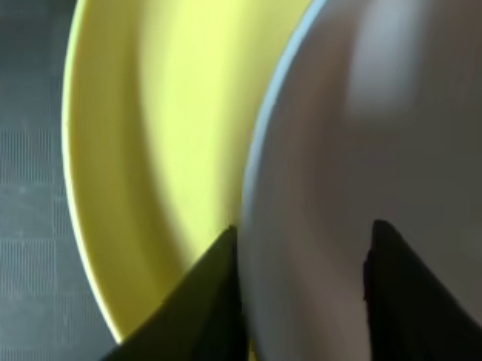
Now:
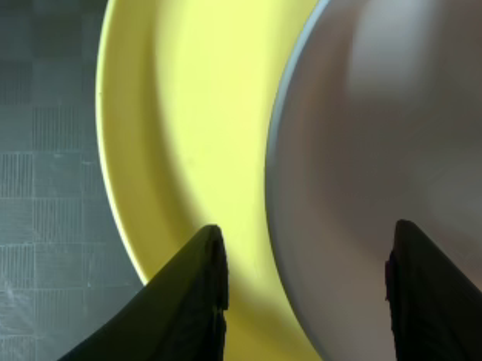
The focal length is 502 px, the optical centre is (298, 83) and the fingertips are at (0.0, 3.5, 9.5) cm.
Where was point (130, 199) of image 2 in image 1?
[106, 247]
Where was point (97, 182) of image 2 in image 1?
[69, 223]
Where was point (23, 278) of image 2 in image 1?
out of view
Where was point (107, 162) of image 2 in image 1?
[75, 201]
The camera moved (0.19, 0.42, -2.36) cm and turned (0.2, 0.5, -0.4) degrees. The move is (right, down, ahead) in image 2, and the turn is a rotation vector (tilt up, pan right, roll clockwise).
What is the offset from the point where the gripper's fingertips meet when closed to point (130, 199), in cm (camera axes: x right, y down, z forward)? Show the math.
In image 1: (106, 247)
Lens distortion: small
Corrected for the turn = (106, 247) rotated by (-0.2, -0.5, 0.4) degrees = (100, 248)
Parallax in y = 248 - 199 = 49 px
Pixels from centre = 248 - 83 = 165 px
Depth = (focal length * move down - pixels from centre * move ahead) / parallax = (502 * 0.42 - 165 * (-2.36)) / 49 = (210.84 - (-389.4)) / 49 = 600.24 / 49 = 12.2 cm
Right of the camera = (x - centre x) * depth / focal length = (130 - 298) * 12.2 / 502 = -4.1 cm
Down from the camera = (y - centre y) * depth / focal length = (199 - 83) * 12.2 / 502 = 2.8 cm
From the fingertips = (right, down, depth) - fingertips = (-4.1, 2.8, 12.2) - (0.0, 3.5, 9.5) = (-4.1, -0.7, 2.7) cm
Between the fingers? no
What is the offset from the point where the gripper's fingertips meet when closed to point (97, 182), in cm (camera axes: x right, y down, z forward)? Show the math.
In image 1: (69, 223)
Lens distortion: small
Corrected for the turn = (69, 223) rotated by (-0.2, -0.5, 0.4) degrees = (62, 224)
Parallax in y = 224 - 182 = 42 px
Pixels from centre = 224 - 83 = 141 px
Depth = (focal length * move down - pixels from centre * move ahead) / parallax = (502 * 0.42 - 141 * (-2.36)) / 42 = (210.84 - (-332.76)) / 42 = 543.6 / 42 = 12.9 cm
Right of the camera = (x - centre x) * depth / focal length = (97 - 298) * 12.9 / 502 = -5.2 cm
Down from the camera = (y - centre y) * depth / focal length = (182 - 83) * 12.9 / 502 = 2.5 cm
From the fingertips = (right, down, depth) - fingertips = (-5.2, 2.5, 12.9) - (0.0, 3.5, 9.5) = (-5.2, -1.0, 3.4) cm
Between the fingers? no
